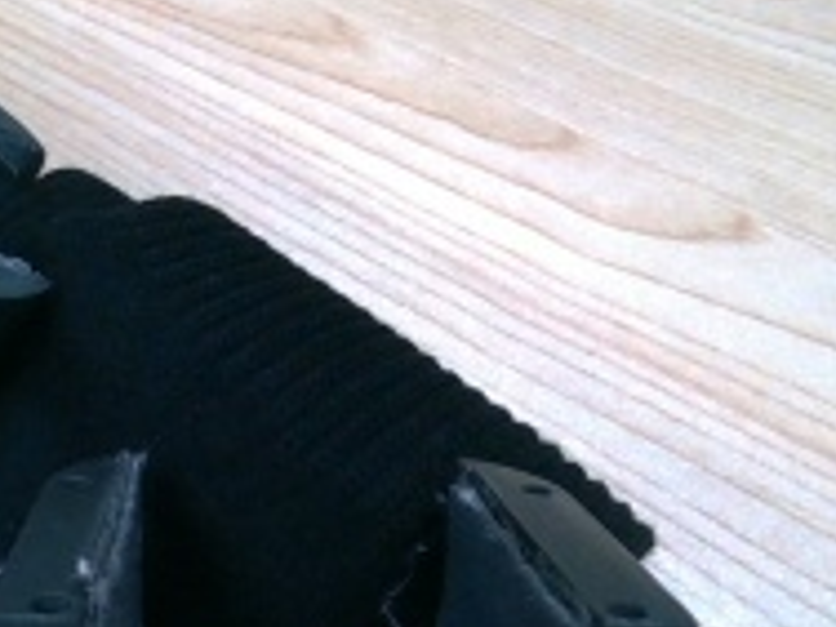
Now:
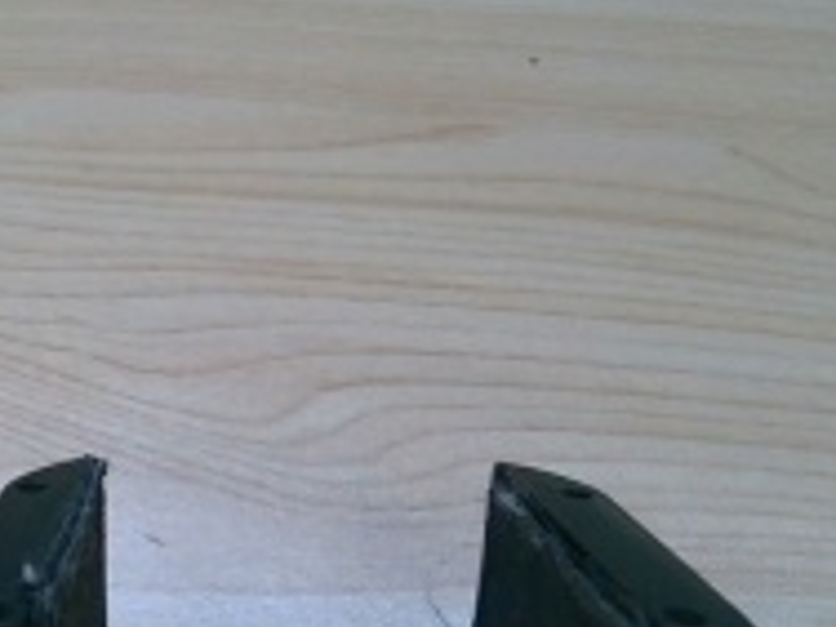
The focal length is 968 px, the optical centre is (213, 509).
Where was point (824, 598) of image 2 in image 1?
out of view
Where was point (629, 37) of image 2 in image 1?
out of view
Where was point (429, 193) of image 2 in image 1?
out of view
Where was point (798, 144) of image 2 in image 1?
out of view
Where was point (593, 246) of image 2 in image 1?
out of view
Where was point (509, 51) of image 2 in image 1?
out of view
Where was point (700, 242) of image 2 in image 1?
out of view
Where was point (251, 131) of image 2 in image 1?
out of view
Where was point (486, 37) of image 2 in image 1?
out of view
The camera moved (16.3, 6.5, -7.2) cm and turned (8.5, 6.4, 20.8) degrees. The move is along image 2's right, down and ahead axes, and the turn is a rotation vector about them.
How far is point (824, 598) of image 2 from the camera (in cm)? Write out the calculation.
Match in image 1: out of view, so can't triangulate
Estimated depth ~ 12.9 cm
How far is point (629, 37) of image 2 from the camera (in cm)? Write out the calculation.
Match in image 1: out of view, so can't triangulate
Estimated depth ~ 19.9 cm
